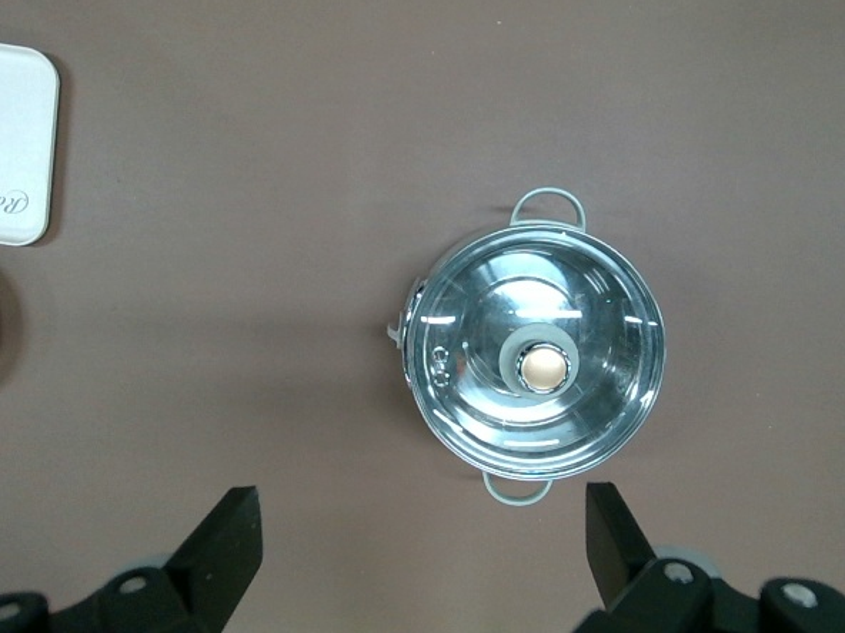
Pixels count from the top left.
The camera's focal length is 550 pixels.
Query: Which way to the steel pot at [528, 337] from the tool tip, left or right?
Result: right
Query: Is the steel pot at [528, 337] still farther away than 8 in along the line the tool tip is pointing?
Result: Yes.
